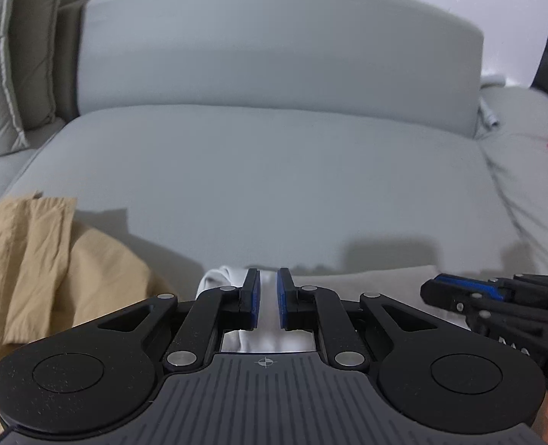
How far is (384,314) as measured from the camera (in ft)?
0.27

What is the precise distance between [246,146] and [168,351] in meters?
0.34

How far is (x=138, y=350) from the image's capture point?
61 millimetres

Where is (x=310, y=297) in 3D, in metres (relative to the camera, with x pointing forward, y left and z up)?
(0.102, -0.013, -0.028)

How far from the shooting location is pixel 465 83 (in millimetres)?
434

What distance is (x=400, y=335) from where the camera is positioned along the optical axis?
0.07m

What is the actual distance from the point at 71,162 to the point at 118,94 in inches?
8.42

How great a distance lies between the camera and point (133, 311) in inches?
3.20

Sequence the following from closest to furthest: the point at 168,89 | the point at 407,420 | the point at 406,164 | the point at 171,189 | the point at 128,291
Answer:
1. the point at 407,420
2. the point at 128,291
3. the point at 171,189
4. the point at 406,164
5. the point at 168,89

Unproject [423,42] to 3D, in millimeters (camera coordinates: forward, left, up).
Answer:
(407, -288, 339)

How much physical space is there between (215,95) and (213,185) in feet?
0.82

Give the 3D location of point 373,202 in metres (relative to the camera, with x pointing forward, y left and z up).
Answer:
(0.307, -0.112, 0.022)

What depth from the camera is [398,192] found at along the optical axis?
321 millimetres

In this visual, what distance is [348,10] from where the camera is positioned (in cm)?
39.4

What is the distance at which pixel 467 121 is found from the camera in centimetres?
46.7

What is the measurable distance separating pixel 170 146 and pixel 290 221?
0.683ft

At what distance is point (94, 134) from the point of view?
394mm

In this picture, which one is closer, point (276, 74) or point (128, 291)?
point (128, 291)

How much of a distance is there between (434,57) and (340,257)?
0.46 meters

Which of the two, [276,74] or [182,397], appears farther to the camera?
[276,74]

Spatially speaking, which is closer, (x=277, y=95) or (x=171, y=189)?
(x=171, y=189)

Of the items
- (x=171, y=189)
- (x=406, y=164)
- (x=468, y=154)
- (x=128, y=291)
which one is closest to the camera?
(x=128, y=291)

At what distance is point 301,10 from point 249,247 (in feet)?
1.40
